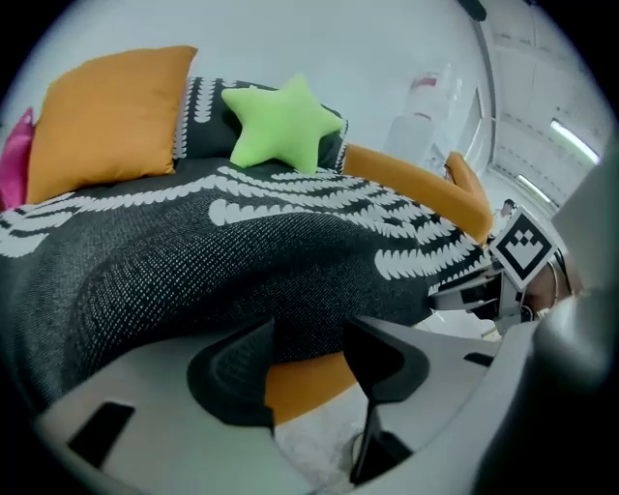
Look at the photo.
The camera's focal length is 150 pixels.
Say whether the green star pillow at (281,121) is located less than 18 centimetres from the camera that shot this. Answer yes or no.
no
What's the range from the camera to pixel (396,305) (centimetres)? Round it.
16 centimetres
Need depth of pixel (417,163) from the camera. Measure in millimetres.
606 millimetres
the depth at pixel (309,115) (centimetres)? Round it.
32 centimetres
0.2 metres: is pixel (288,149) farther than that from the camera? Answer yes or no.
yes
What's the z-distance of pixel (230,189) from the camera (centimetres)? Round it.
18 centimetres
